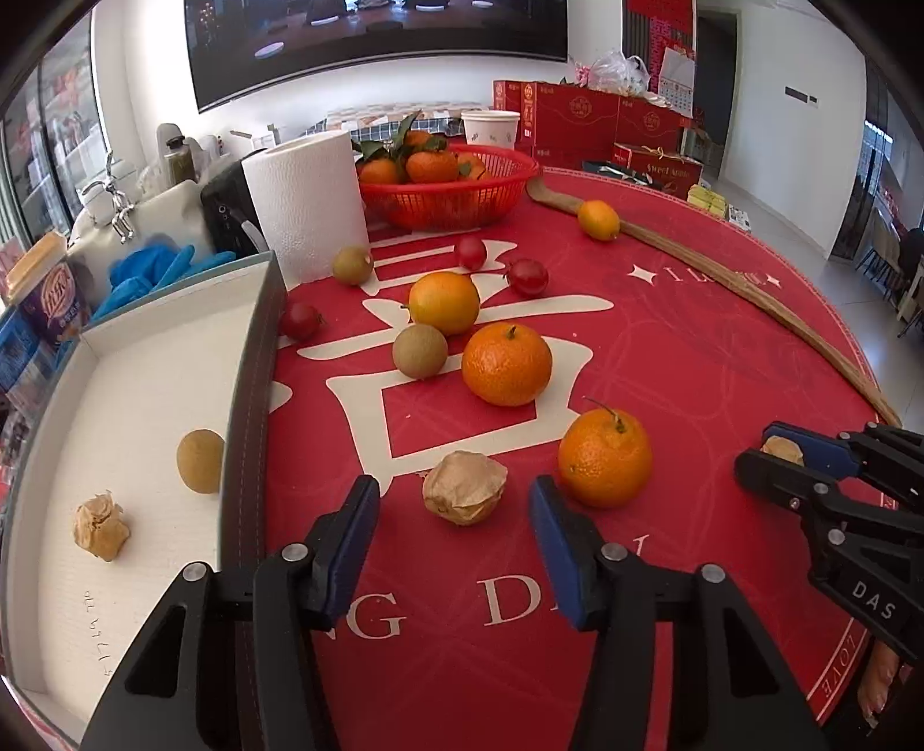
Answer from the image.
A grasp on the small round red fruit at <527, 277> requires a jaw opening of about 2.5cm.
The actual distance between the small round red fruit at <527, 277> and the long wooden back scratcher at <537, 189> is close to 18.9cm.
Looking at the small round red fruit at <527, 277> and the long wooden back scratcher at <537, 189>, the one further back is the long wooden back scratcher.
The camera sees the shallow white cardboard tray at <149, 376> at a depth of 17.4cm.
